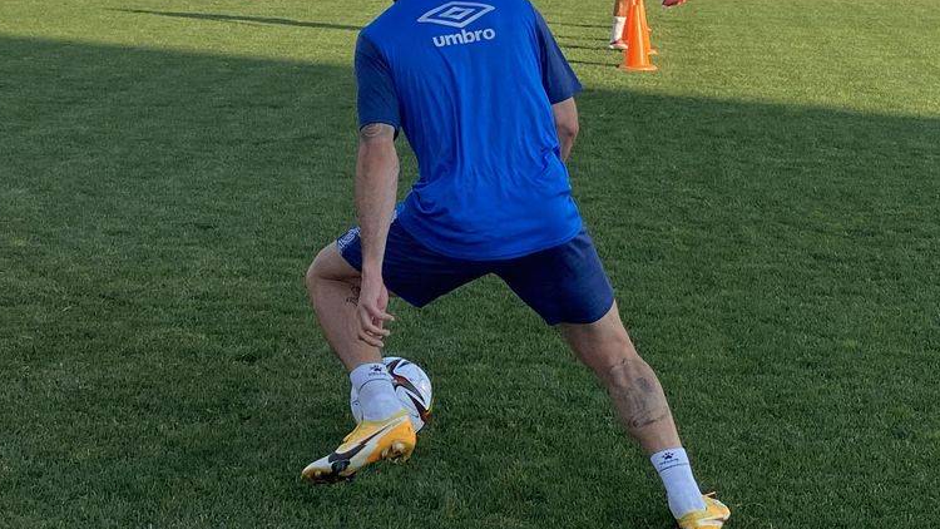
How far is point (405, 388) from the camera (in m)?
4.957
